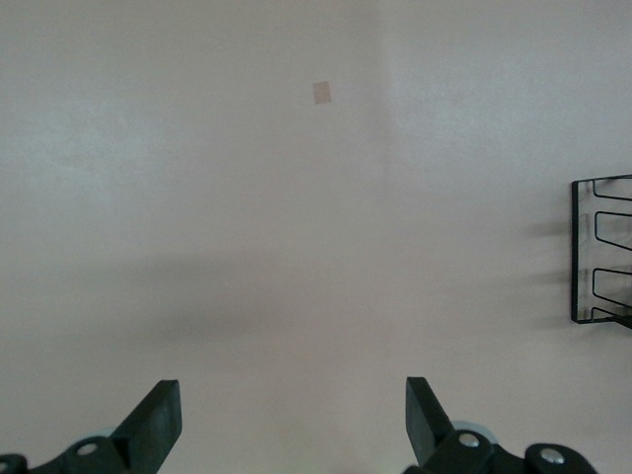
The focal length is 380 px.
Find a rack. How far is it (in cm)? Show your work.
Pixel: (602, 199)
Endpoints: (601, 178), (601, 322)
Span in pixels = 322 − 178 = 144 px
Physical span ≈ 22.9 cm
Distance = focal length × physical span / span in pixels = 380 × 22.9 / 144 = 60.4 cm
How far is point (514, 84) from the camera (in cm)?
55.5
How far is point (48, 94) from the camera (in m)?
0.557
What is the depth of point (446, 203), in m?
0.582
